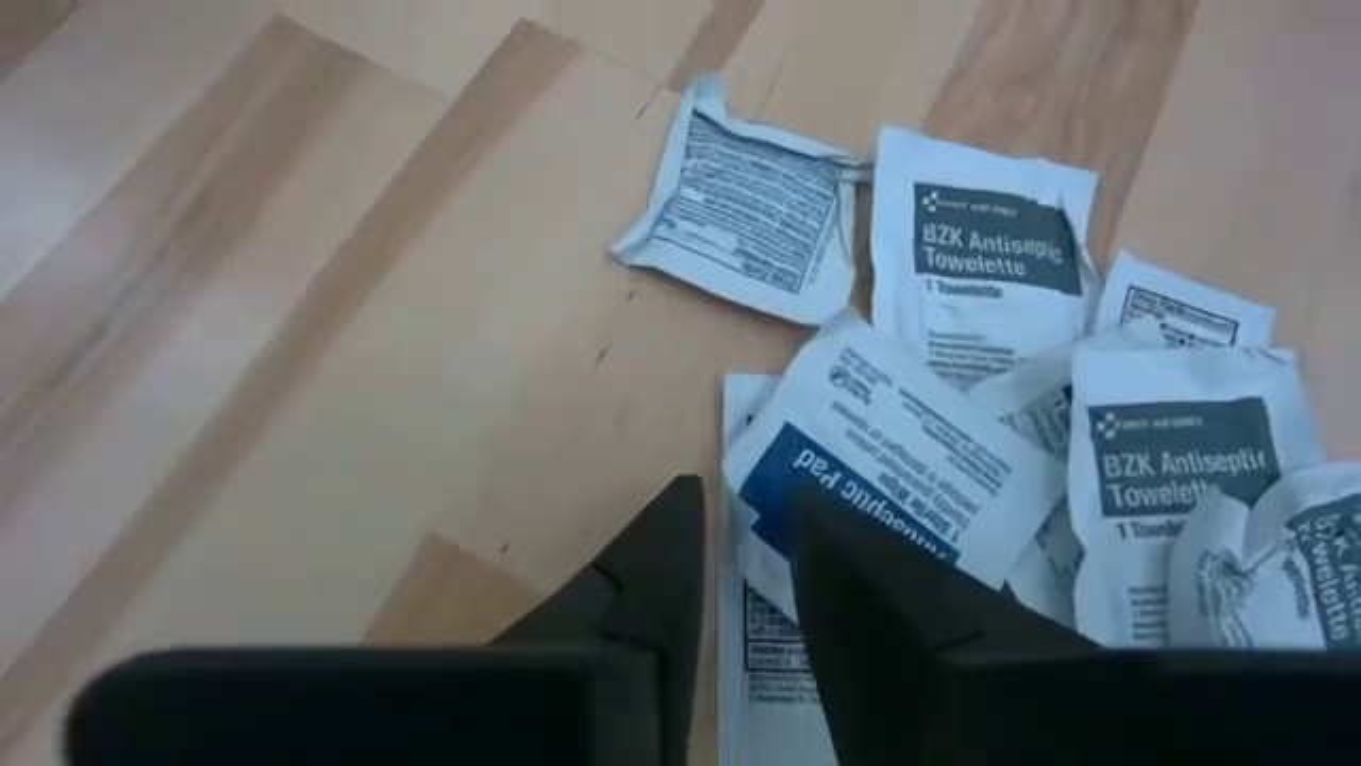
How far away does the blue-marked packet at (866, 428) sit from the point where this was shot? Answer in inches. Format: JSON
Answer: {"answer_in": 4.8}
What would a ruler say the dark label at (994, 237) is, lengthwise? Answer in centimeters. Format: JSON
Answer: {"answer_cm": 3.4}
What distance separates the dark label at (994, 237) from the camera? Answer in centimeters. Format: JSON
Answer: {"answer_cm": 13.8}
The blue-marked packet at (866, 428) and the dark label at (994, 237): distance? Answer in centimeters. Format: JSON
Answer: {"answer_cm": 5.0}
